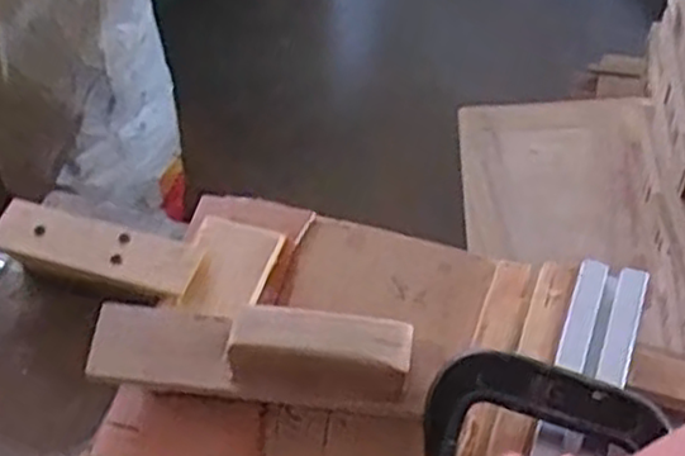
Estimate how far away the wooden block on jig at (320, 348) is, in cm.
49.1
